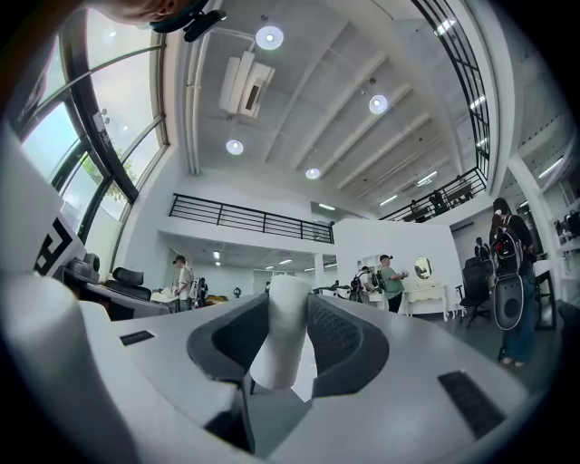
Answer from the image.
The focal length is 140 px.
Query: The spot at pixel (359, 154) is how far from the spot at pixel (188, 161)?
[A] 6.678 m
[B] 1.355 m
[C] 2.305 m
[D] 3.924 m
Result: [A]
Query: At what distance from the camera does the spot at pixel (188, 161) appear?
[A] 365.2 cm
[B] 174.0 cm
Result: [A]
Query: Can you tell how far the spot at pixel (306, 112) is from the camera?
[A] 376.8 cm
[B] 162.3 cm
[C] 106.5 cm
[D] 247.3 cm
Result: [A]
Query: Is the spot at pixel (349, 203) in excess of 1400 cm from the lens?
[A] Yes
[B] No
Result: [B]
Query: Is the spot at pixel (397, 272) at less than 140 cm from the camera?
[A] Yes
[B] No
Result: [B]
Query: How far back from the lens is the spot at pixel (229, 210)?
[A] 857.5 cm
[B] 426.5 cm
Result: [B]
